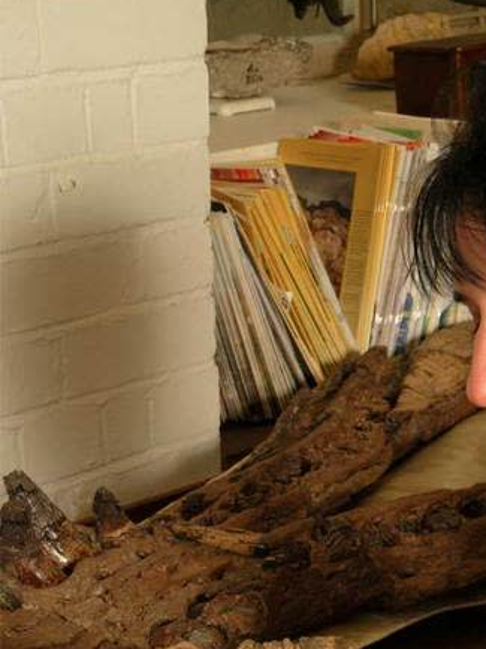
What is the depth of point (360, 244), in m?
2.830
